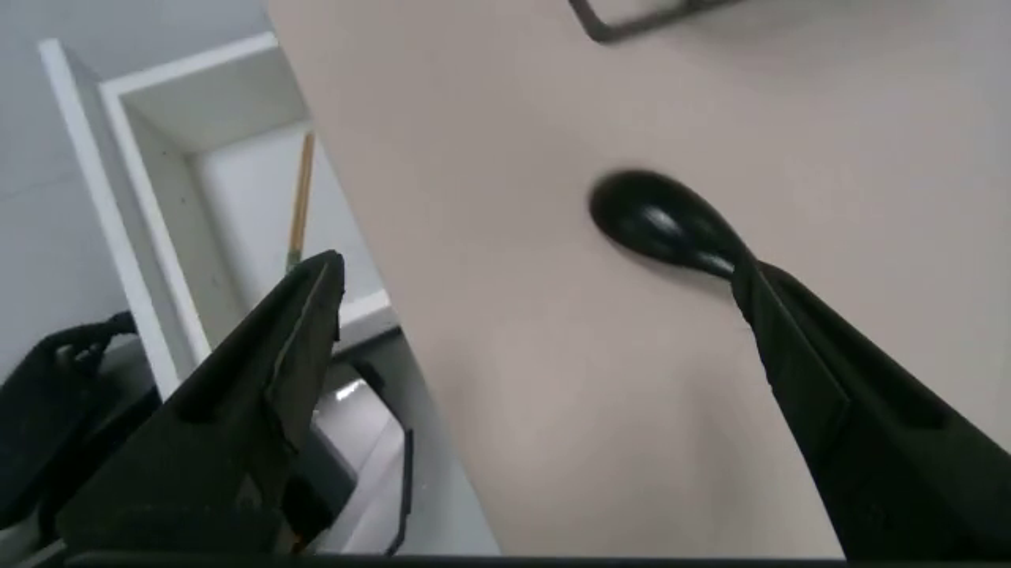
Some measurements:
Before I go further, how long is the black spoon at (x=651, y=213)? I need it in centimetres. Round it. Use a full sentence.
Measured along its longest side, the black spoon at (x=651, y=213) is about 8cm.

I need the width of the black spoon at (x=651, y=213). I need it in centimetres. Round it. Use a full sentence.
The black spoon at (x=651, y=213) has a width of 4cm.

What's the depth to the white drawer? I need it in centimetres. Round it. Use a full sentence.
The camera is separated from the white drawer by 61cm.

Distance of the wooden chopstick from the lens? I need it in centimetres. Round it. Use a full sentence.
Judging by eye, the wooden chopstick is 65cm from the camera.

